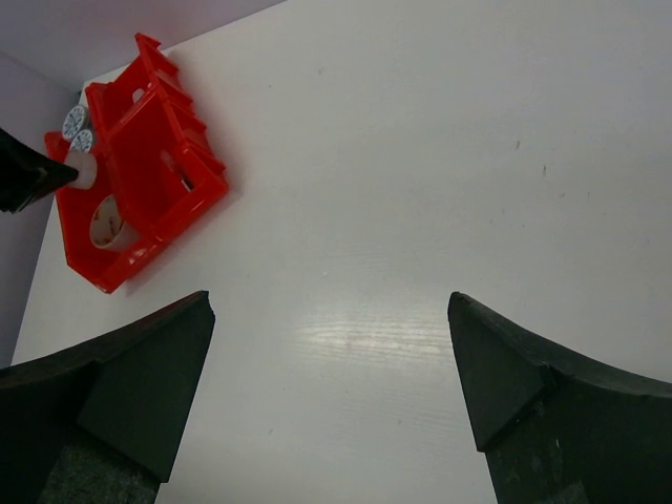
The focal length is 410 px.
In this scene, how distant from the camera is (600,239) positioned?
0.339 meters

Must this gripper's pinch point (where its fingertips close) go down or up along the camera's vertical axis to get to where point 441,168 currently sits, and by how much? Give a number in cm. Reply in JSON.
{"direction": "up", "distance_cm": 10.1}

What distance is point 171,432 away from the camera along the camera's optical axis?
0.378 feet

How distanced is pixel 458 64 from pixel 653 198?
9.20 inches

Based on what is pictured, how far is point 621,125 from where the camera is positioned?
1.161ft

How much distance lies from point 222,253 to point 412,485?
344mm

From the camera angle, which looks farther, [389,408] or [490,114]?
[490,114]

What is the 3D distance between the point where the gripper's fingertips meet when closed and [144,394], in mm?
68

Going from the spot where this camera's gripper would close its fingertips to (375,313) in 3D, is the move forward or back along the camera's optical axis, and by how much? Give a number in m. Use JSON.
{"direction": "forward", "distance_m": 0.265}

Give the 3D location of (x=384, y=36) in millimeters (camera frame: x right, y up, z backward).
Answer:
(48, 260, -501)

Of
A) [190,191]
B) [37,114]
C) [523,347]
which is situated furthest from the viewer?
[37,114]

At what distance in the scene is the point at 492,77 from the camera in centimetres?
42.1

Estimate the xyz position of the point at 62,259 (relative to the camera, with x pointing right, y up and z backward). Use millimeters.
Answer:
(-487, -19, -702)

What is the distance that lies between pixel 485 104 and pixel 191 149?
344mm

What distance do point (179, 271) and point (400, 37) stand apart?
16.30 inches

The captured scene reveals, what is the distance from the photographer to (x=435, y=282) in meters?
0.394

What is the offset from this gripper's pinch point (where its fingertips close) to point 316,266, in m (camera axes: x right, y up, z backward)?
(-0.026, 0.000, -0.311)

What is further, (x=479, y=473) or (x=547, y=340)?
(x=479, y=473)

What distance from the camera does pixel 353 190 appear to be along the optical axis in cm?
46.4

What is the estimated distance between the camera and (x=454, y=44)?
452mm

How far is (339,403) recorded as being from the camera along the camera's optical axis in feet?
1.335

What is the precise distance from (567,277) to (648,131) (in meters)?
0.141

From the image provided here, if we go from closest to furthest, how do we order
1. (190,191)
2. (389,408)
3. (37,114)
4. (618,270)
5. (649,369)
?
1. (649,369)
2. (618,270)
3. (389,408)
4. (190,191)
5. (37,114)

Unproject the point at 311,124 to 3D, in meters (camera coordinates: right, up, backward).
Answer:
(-0.043, 0.157, -0.519)

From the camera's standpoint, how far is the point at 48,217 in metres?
0.796

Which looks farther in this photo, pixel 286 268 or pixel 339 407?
pixel 286 268
